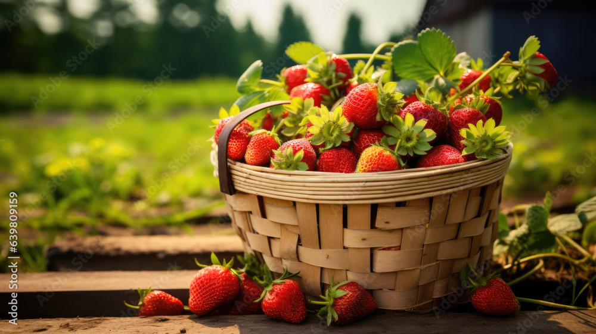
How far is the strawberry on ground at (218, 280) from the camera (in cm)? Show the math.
Opposite edges: (212, 252), (212, 312)
True size: about 4.9 cm
Size in pixels = 312 - 252 = 60 px
Focal length: about 1140 px
Distance = focal length * true size / size in pixels = 1140 * 4.9 / 60 = 93.1 cm
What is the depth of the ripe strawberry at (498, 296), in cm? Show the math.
Opposite edges: (470, 301), (518, 301)
True size: about 3.9 cm
Size in pixels = 518 - 470 = 48 px
Distance = focal length * true size / size in pixels = 1140 * 3.9 / 48 = 92.6 cm
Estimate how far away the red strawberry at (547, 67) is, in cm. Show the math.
Opposite edges: (533, 57), (557, 77)
True size: about 2.6 cm
Size in pixels = sqrt((557 - 533)^2 + (77 - 57)^2) = 31 px
Distance = focal length * true size / size in pixels = 1140 * 2.6 / 31 = 95.6 cm
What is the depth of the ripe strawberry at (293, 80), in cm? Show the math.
Opposite edges: (282, 75), (306, 68)
True size: about 2.3 cm
Size in pixels = sqrt((306 - 282)^2 + (75 - 68)^2) = 25 px
Distance = focal length * true size / size in pixels = 1140 * 2.3 / 25 = 104.9 cm
